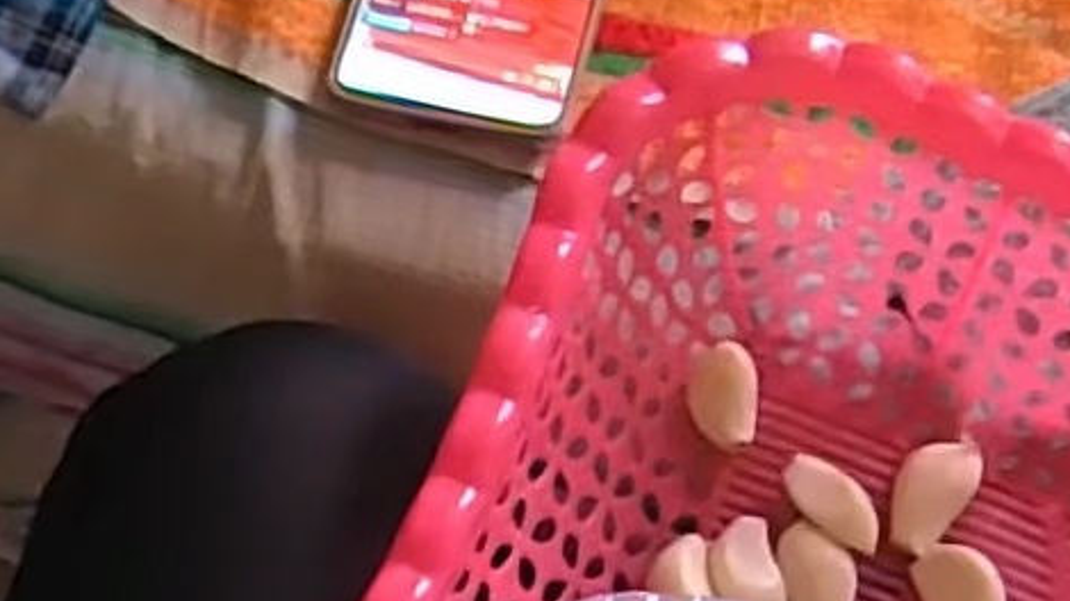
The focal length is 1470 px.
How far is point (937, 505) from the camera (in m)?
0.41
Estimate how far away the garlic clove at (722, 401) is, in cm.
41.7
